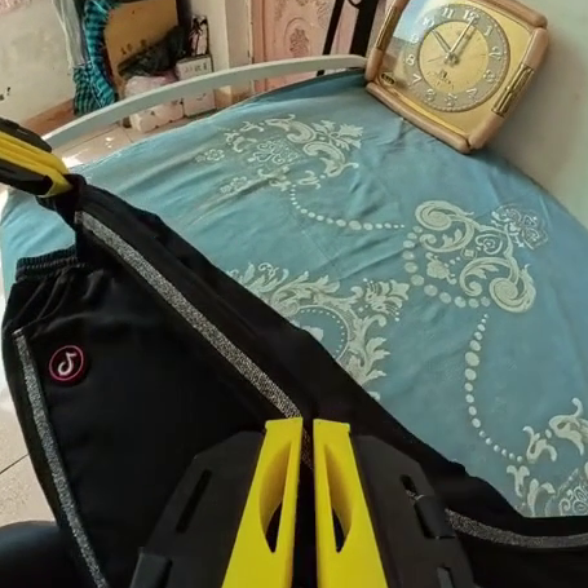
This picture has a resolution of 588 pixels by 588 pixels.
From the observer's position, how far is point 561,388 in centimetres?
41.7

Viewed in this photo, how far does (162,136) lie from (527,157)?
789 millimetres

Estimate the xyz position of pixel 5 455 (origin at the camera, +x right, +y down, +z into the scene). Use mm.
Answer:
(-917, 412, 849)

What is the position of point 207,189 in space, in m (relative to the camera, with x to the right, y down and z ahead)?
(-0.148, -0.191, 0.648)

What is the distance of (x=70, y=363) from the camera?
1.327 feet

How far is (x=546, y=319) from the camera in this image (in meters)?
0.491

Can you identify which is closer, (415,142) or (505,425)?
(505,425)

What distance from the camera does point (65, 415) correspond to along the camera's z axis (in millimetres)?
367

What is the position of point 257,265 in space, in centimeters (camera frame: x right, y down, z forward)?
(-5.1, -4.1, 52.9)

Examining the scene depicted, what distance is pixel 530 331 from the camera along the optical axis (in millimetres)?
475

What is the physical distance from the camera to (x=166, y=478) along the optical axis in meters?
0.324

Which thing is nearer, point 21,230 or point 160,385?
point 160,385

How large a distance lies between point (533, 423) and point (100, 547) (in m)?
0.534

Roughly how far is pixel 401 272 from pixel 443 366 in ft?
0.518

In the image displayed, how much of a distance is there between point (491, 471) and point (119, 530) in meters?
0.423

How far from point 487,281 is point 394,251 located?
0.494 ft

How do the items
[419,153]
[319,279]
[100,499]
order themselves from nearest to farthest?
[100,499] → [319,279] → [419,153]

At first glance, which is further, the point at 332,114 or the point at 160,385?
the point at 332,114

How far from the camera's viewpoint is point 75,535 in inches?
11.11

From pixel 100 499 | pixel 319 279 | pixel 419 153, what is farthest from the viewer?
pixel 419 153

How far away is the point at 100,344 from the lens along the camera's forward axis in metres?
0.421

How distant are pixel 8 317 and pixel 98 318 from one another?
0.474ft

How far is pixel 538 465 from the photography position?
347 mm
